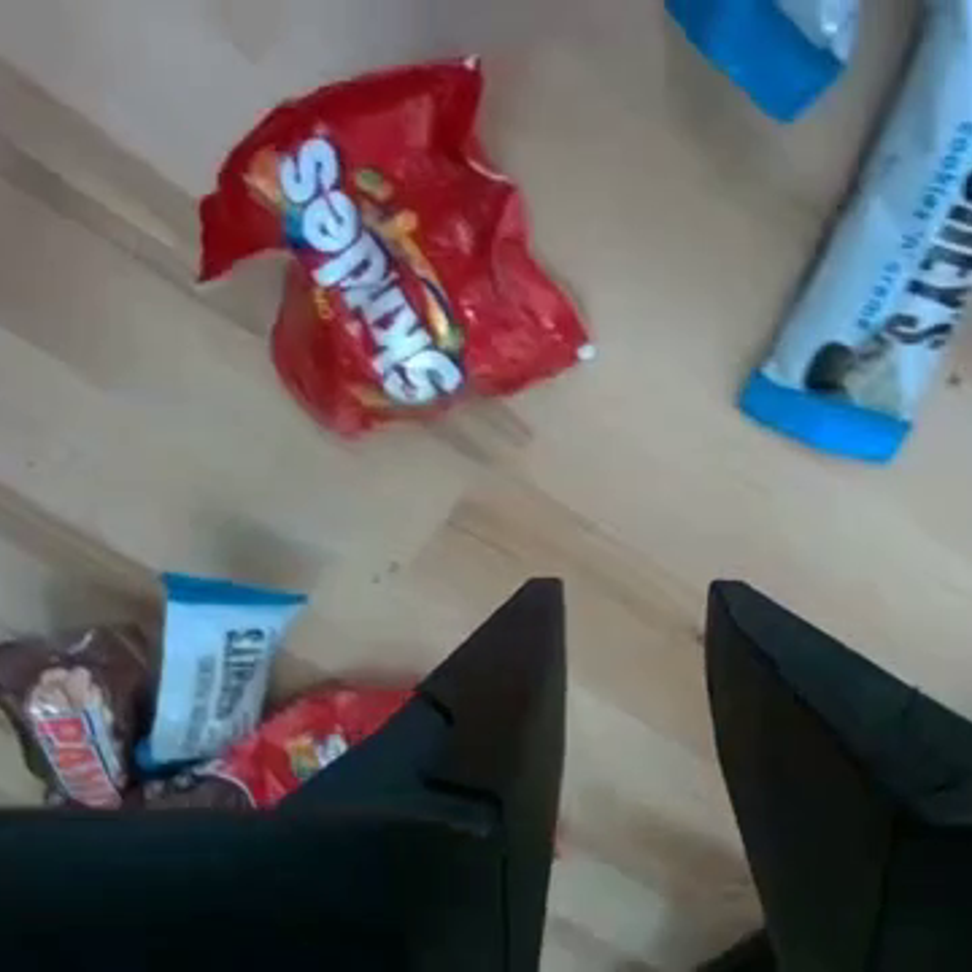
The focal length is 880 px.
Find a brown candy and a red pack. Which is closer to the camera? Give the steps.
Brown candy: pixel (66, 679), depth ≈ 23.0 cm
Red pack: pixel (425, 314), depth ≈ 16.5 cm
Compare the depths: 16.5 < 23.0
Answer: red pack
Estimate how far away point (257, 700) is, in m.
0.234
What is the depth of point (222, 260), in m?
0.162
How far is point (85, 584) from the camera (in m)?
0.239
